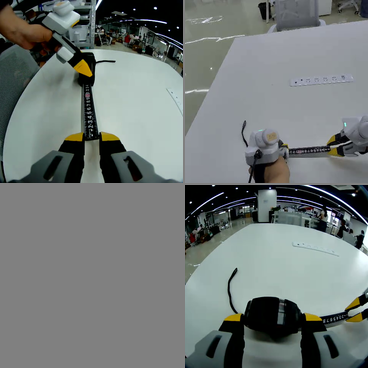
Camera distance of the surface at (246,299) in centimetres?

~17.4 cm

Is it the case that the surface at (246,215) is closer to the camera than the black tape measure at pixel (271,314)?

no

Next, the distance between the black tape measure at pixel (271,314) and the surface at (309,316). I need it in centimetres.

~5.1 cm

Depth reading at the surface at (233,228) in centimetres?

~328.3 cm

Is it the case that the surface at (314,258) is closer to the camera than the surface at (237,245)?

yes

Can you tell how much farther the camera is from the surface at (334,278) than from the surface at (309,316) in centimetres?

~14.7 cm

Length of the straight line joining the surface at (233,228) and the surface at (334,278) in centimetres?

~469.7 cm

